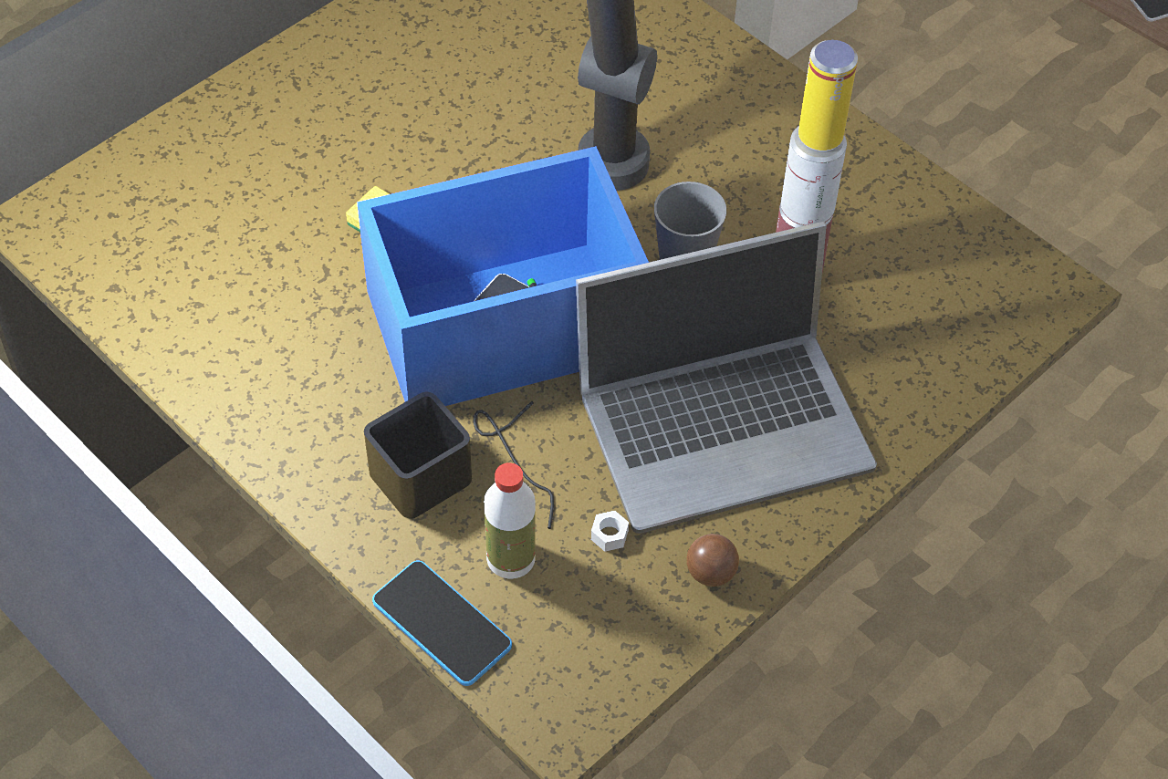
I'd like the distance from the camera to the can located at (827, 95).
2.18 meters
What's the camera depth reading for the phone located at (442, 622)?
2.15 meters
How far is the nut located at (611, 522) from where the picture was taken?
2.23 meters
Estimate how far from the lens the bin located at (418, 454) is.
2.29 meters
